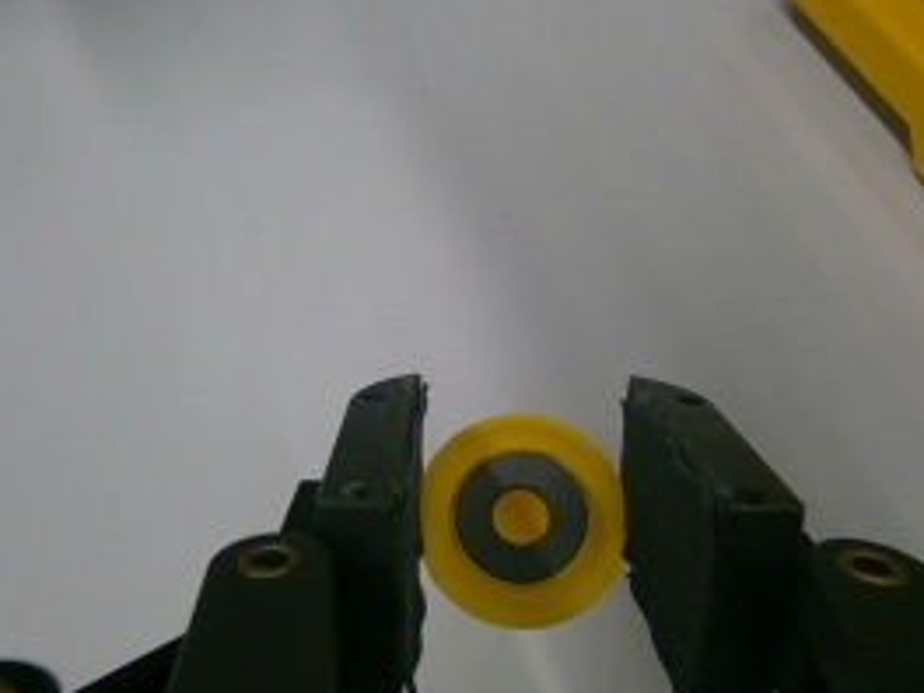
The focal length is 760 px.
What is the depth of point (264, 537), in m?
0.07
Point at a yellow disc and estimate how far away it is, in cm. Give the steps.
Position in the image: (537, 603)
Edge pixels: (521, 414), (521, 628)
Size in pixels = 628 - 414 = 214 px
Actual size ≈ 2.4 cm
Depth = focal length × actual size / size in pixels = 760 × 2.4 / 214 = 8.5 cm
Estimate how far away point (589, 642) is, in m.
0.15
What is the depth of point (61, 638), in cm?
15.9
